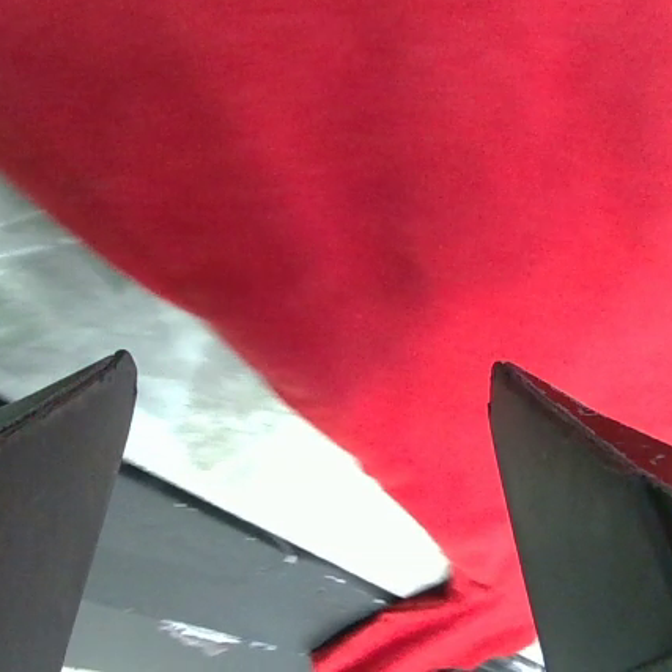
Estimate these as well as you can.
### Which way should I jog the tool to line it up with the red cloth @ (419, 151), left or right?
Right

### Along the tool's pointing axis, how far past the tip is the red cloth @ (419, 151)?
0.042 meters

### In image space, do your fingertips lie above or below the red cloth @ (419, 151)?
Below

